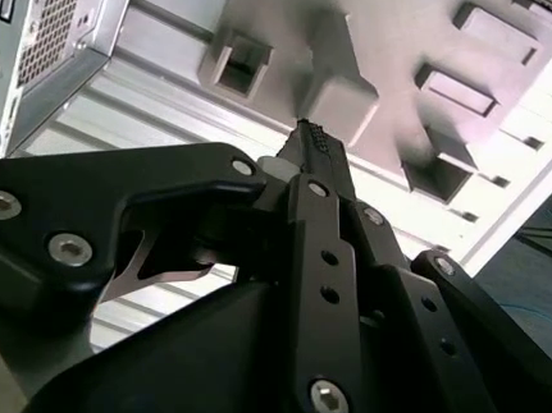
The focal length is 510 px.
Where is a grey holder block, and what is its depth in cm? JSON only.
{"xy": [438, 179], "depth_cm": 38.5}
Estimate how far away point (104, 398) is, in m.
0.059
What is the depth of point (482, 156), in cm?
39.8
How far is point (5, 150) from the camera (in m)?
0.228
